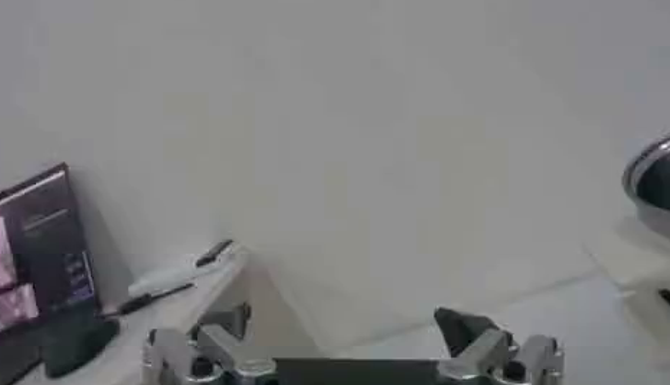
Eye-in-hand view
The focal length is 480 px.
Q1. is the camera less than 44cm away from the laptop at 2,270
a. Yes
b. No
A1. b

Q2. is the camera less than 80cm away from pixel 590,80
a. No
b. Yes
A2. b

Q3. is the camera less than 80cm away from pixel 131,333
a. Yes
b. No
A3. a

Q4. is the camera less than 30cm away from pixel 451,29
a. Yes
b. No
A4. b

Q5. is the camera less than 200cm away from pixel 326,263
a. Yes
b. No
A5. a

